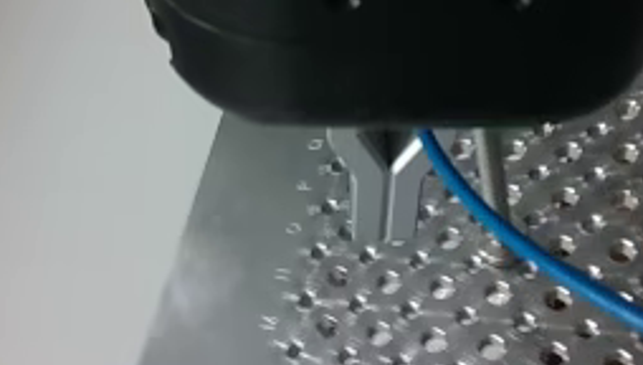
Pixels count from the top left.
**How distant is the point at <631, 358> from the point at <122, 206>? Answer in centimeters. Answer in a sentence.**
A straight line from the point at <122, 206> to the point at <631, 358> would be 21.8 centimeters long.

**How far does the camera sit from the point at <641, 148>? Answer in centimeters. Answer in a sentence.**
Measured from the camera, the point at <641, 148> is 28.9 centimeters away.

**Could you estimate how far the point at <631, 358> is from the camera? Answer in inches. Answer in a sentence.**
Looking through the camera, the point at <631, 358> is about 9.9 inches away.

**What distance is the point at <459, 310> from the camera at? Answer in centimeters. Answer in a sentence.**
From where the picture was taken, the point at <459, 310> is about 27.5 centimeters away.

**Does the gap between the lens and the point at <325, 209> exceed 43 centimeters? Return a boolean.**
False

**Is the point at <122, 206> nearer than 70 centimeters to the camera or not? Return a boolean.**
True

